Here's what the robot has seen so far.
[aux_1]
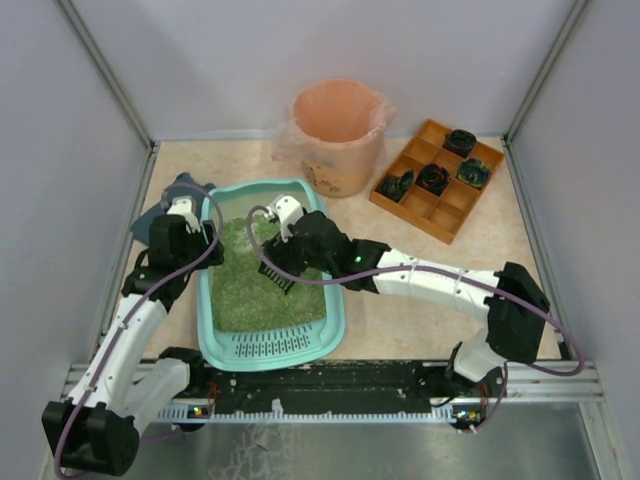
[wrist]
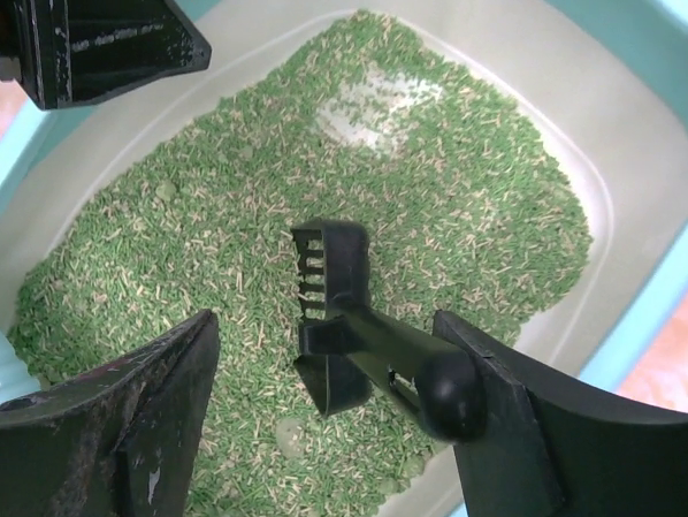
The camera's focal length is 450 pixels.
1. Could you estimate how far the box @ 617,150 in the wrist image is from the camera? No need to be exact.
31 cm.
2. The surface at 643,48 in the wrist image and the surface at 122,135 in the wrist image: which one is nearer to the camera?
The surface at 643,48 in the wrist image.
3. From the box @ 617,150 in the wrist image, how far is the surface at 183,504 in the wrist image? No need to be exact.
33 cm.
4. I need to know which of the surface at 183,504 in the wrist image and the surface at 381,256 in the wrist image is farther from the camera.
The surface at 381,256 in the wrist image.
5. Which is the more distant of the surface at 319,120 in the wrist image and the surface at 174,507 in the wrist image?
The surface at 319,120 in the wrist image.
